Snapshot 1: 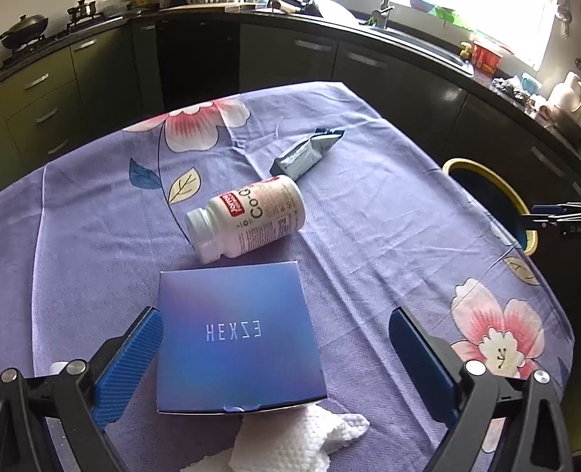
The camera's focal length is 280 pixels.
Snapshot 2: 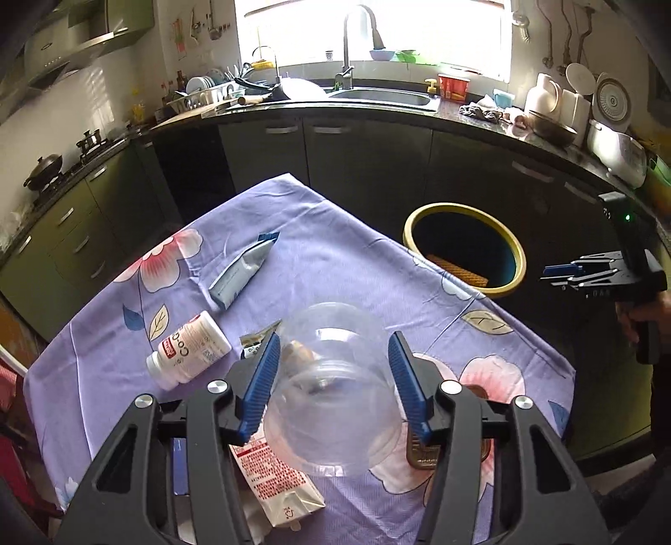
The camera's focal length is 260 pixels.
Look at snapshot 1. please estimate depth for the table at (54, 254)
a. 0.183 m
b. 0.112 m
a.
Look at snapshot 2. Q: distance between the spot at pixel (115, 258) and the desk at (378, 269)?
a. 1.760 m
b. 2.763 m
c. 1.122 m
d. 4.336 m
a.
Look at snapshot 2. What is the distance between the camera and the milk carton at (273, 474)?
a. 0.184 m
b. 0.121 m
b.
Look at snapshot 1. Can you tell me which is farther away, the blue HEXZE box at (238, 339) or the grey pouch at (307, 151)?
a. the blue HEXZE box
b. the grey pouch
b.
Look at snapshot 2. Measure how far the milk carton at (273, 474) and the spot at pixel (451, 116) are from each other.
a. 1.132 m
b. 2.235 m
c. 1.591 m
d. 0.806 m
d.
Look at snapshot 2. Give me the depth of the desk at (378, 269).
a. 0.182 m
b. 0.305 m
b.
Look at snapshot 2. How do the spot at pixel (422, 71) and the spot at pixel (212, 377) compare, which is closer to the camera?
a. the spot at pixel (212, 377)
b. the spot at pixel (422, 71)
a.
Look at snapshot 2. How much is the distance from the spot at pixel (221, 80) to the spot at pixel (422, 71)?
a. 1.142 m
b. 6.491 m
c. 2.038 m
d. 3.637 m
a.
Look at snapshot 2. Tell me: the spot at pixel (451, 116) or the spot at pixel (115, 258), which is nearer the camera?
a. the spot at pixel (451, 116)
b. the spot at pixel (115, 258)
a.
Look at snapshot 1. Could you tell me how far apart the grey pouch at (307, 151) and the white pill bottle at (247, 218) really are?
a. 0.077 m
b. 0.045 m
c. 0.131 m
c.
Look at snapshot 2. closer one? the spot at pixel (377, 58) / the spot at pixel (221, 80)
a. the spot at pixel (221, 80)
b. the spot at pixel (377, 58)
b.
